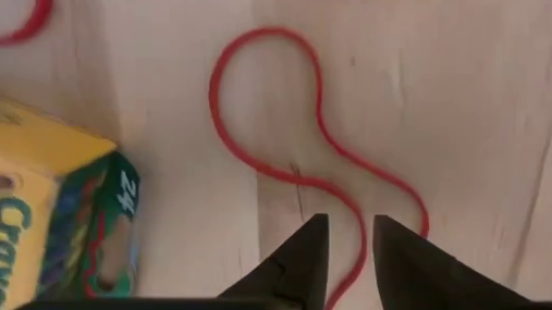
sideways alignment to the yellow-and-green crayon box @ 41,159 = Left: 3.2 inches
